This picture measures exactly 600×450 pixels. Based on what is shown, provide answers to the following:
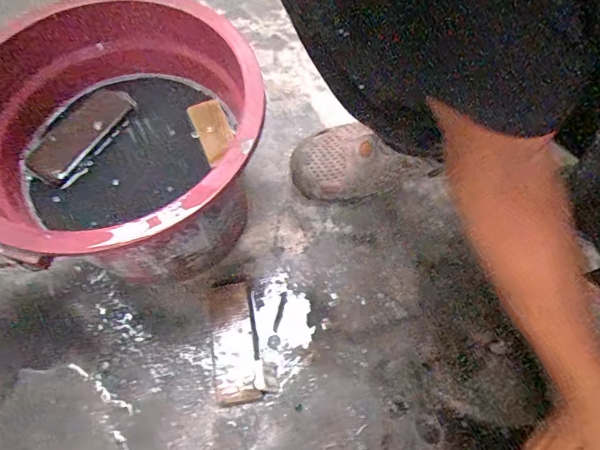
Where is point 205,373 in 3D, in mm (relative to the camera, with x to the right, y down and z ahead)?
(-106, 168, 494)

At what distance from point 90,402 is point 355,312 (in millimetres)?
317

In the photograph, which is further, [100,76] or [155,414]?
[100,76]

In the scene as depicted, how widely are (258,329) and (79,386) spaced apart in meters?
0.21

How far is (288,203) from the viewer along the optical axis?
1.934 feet

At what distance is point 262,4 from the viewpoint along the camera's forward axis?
0.77m

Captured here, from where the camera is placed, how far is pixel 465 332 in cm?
52.5

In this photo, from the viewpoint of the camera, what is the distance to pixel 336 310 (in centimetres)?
53.3

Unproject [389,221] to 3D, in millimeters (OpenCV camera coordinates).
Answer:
(120, -5, 581)

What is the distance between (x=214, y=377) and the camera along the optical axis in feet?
1.59

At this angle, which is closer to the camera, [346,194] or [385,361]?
[385,361]

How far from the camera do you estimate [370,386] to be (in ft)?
1.63

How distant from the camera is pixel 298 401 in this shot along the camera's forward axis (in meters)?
0.49

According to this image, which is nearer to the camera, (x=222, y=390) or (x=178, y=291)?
(x=222, y=390)

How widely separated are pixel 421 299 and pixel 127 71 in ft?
1.48

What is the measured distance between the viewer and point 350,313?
53.1 cm

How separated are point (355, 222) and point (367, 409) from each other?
0.750 feet

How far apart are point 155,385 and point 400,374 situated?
11.01 inches

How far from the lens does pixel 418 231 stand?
576 mm

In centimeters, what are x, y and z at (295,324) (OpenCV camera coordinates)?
(-0.5, 11.9, 52.2)

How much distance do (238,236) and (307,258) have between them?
92mm
